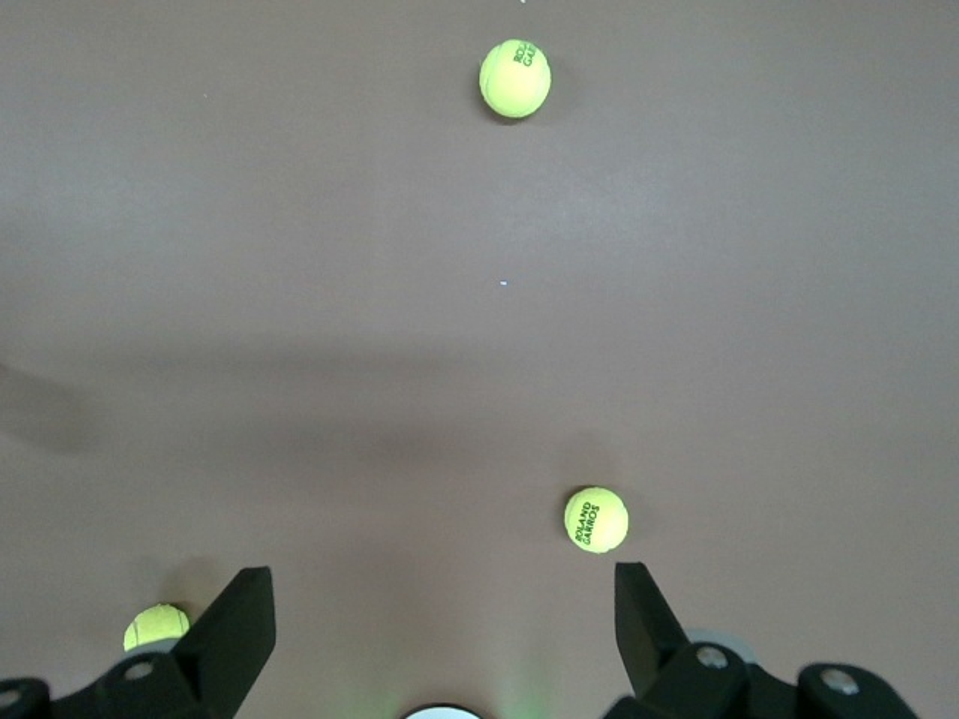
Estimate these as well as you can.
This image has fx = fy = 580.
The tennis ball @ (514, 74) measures 67 mm across.
